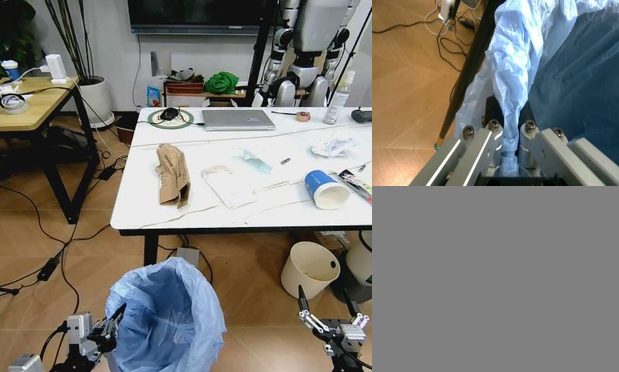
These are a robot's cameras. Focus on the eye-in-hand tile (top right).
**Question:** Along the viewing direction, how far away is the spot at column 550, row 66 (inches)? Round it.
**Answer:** Somewhere near 7 in.

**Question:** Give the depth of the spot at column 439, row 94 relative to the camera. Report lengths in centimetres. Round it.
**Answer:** I'd estimate 80 cm.

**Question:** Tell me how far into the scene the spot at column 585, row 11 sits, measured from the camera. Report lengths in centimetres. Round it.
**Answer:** 13 cm.

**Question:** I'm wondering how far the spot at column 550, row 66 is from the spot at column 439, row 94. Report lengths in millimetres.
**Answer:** Around 760 mm, point to point.

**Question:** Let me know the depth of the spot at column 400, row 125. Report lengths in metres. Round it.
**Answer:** 0.63 m, roughly.

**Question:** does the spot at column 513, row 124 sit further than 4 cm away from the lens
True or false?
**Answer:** true

